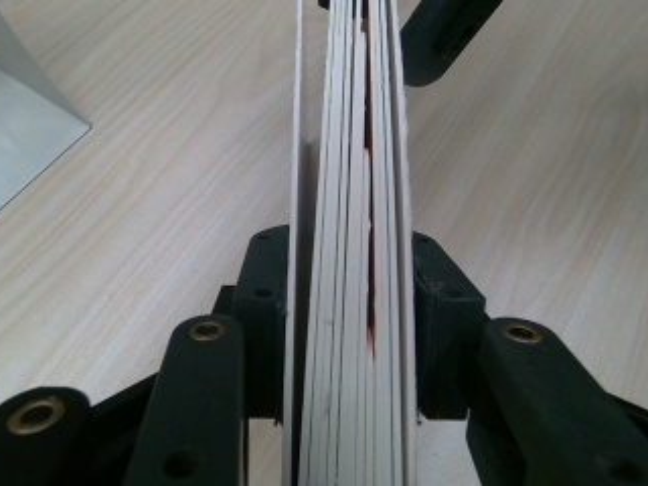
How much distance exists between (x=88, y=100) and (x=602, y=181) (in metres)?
0.294

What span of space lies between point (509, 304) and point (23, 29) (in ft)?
1.107

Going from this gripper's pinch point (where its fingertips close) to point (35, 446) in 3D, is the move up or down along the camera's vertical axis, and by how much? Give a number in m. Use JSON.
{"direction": "down", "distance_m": 0.017}

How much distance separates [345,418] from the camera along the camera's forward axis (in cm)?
6.7

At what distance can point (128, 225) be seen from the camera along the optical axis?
21.8cm

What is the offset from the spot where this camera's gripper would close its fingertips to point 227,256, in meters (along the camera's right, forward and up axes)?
(-0.051, 0.099, 0.001)

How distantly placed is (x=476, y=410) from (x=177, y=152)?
0.691 ft

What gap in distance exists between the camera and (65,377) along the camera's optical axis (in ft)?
0.605

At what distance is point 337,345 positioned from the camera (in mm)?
72

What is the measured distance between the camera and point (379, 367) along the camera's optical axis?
7.0cm

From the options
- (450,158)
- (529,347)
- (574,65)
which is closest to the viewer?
(529,347)

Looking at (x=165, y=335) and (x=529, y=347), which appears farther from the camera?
(x=165, y=335)

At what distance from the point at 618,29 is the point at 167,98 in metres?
0.293

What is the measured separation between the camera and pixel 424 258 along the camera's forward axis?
0.318 ft

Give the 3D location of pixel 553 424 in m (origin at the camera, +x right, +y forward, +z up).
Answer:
(0.028, 0.054, -0.022)

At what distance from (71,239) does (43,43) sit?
150mm

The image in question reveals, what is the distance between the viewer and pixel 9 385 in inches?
7.14

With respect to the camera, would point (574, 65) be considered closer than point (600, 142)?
No

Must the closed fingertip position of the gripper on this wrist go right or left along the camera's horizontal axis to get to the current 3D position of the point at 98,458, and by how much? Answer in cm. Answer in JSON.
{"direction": "left", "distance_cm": 3.5}

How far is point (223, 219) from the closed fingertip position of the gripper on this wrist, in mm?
123

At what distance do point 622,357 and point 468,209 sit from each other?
0.094 metres

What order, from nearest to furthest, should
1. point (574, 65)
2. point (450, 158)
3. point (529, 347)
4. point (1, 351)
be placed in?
point (529, 347)
point (1, 351)
point (450, 158)
point (574, 65)

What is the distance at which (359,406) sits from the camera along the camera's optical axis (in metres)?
0.067

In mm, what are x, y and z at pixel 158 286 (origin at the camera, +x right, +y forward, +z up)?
(-78, 204, -21)

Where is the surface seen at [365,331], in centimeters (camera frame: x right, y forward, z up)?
(0.7, 7.4, -1.5)

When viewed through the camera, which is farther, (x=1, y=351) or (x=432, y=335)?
(x=1, y=351)

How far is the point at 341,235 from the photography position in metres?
0.083
